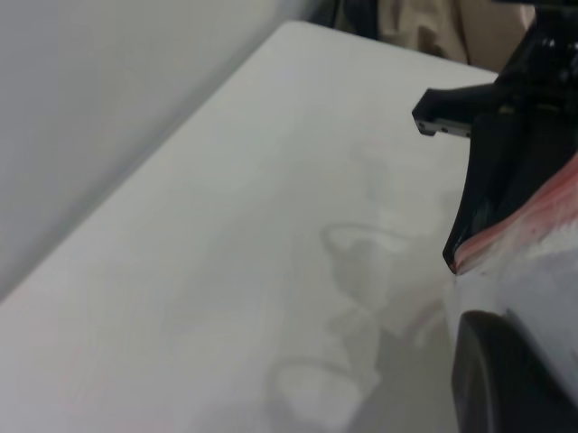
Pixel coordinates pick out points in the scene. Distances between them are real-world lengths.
pixel (238, 357) to pixel (69, 317) dist: 95 mm
pixel (93, 314) camera depth: 310 mm
camera-to-pixel (238, 357) distance: 306 mm
distance from pixel (61, 393) to pixel (163, 205): 161 mm
lens-to-pixel (61, 393) distance: 272 mm
